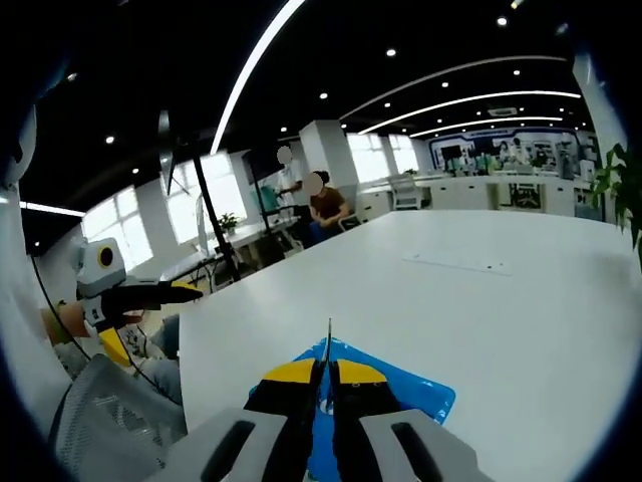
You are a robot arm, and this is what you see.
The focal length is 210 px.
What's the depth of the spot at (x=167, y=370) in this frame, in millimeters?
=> 503
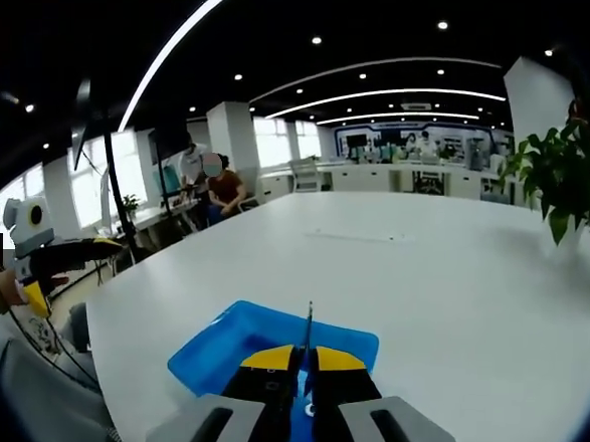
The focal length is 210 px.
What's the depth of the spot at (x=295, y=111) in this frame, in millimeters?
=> 5220
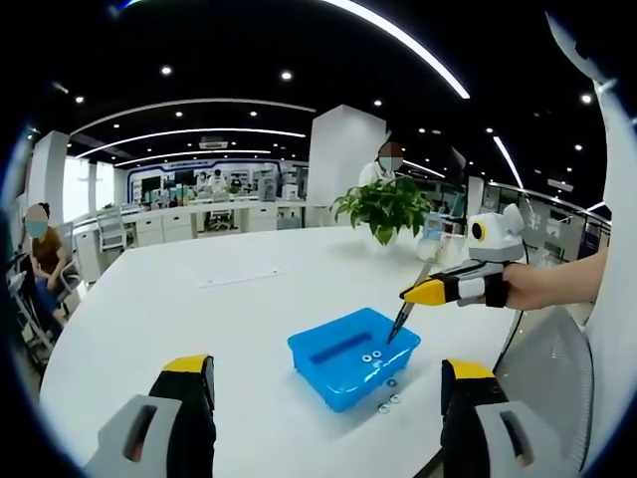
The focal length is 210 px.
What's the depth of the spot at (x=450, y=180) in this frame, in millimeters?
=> 1721
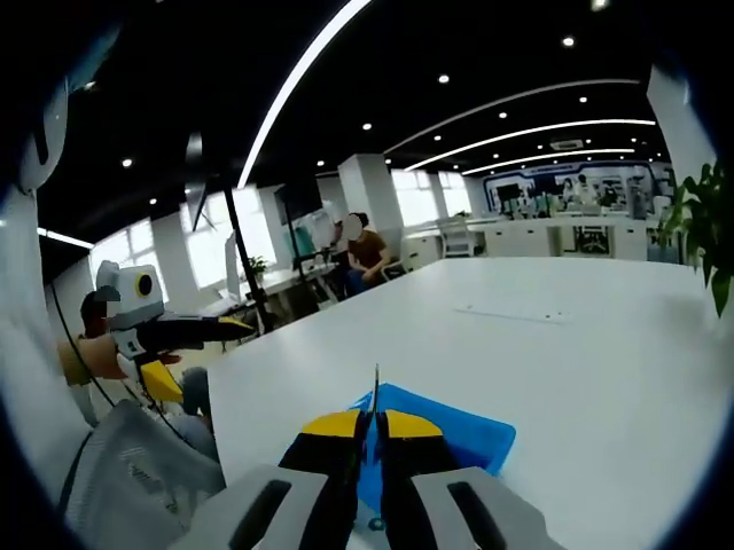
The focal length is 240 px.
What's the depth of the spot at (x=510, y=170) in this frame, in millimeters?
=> 4725
